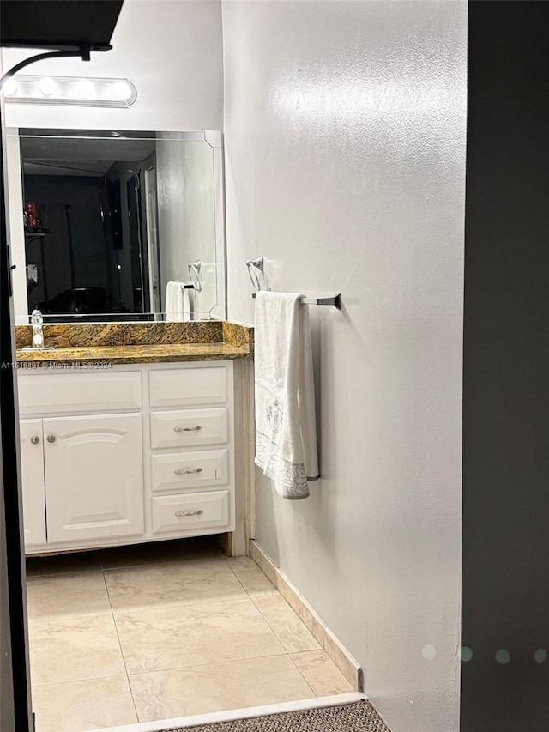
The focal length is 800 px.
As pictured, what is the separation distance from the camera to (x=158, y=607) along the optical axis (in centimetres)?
270

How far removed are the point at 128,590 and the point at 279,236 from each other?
1358 millimetres

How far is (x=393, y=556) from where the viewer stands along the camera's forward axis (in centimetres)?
182

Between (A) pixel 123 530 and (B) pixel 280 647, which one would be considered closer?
(B) pixel 280 647

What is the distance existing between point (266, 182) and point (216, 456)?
1.05m

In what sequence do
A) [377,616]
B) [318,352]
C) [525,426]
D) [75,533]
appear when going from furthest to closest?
1. [75,533]
2. [318,352]
3. [377,616]
4. [525,426]

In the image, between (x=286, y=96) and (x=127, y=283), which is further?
(x=127, y=283)

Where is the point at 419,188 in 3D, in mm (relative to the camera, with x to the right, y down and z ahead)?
(289, -353, 1594)

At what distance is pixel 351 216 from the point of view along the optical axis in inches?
78.1

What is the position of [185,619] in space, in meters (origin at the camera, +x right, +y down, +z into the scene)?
(-0.29, 0.82, 2.61)

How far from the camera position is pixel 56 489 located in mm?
2926

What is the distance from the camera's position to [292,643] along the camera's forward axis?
241 cm

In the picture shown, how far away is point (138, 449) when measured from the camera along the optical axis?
3.00 m

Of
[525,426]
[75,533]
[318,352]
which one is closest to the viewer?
[525,426]

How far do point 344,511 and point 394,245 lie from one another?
2.51 ft

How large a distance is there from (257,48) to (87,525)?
183 centimetres

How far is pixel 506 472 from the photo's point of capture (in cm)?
149

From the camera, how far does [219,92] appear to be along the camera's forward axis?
3402mm

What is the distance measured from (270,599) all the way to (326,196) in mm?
1403

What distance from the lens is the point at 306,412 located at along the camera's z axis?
89.2 inches

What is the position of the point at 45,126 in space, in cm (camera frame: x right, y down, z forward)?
(-93, -97, 325)

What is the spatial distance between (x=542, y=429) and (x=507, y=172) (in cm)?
48

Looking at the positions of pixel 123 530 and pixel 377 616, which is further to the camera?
pixel 123 530
